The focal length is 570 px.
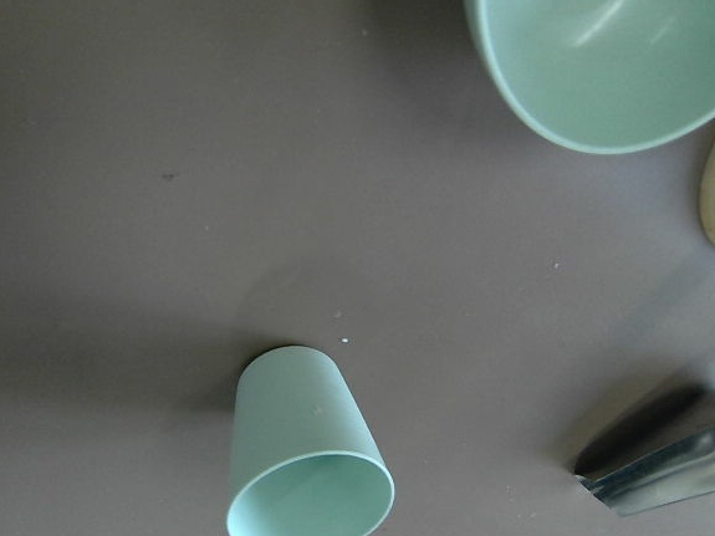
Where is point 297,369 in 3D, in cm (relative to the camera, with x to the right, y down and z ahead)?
(-3.0, 5.1, 28.8)

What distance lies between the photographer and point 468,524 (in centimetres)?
44.7

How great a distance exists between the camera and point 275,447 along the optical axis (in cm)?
24.4

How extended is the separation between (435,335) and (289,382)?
9.5 centimetres

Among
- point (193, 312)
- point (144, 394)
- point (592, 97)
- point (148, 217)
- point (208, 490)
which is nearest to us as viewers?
point (592, 97)

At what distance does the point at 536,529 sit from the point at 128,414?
348 millimetres

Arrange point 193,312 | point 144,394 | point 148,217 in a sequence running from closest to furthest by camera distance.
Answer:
point 148,217 < point 193,312 < point 144,394

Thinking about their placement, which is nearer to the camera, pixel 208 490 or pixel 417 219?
pixel 417 219

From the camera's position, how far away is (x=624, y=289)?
0.345m

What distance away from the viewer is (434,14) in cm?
23.3

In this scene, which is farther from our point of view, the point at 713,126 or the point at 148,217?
the point at 713,126

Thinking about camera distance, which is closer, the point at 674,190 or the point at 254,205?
the point at 254,205

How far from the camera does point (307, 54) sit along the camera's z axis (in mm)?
230

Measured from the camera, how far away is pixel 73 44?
0.688ft

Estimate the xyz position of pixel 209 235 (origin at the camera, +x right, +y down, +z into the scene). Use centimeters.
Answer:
(-6.8, -1.5, 26.4)

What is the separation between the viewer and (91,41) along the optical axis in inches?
8.28

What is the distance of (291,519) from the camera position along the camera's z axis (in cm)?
29.0

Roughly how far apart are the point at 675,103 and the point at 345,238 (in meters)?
0.150

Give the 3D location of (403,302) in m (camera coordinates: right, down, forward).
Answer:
(0.025, 0.019, 0.312)

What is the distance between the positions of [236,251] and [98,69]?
0.096 metres

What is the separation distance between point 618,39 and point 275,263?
17.9 centimetres

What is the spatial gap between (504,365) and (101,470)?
0.246 meters

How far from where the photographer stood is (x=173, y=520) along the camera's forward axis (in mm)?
366
